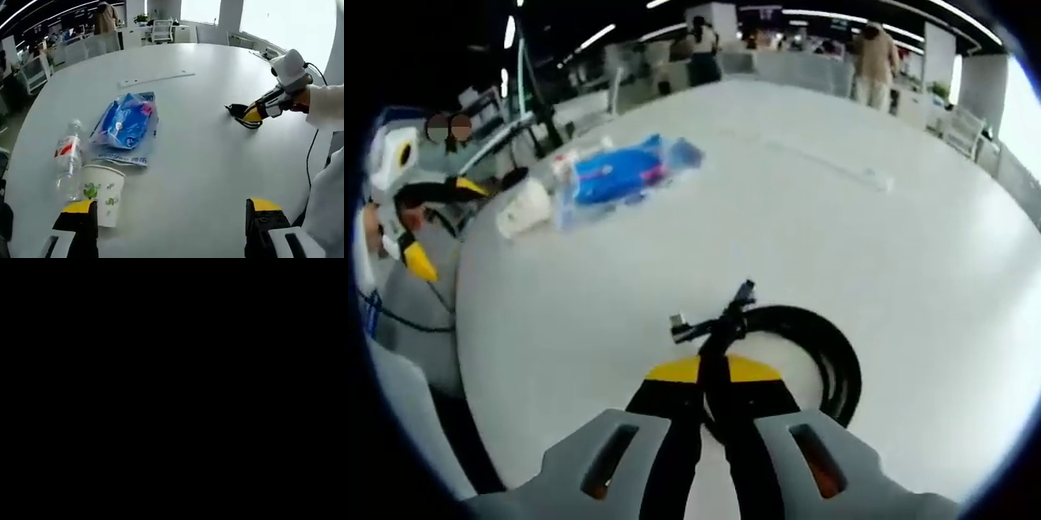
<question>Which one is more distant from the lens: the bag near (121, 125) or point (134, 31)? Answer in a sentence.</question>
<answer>I think point (134, 31).</answer>
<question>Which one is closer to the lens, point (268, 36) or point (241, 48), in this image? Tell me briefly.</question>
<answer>Point (241, 48), it seems.</answer>
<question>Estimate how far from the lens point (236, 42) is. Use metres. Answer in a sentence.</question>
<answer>I'd estimate 1.83 meters.</answer>
